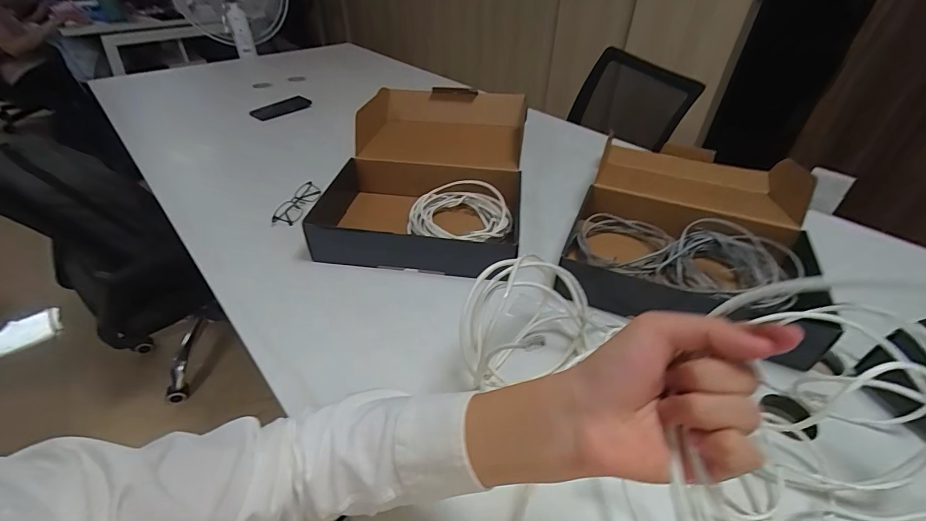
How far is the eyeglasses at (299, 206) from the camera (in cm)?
81.0
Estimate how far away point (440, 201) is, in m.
0.72
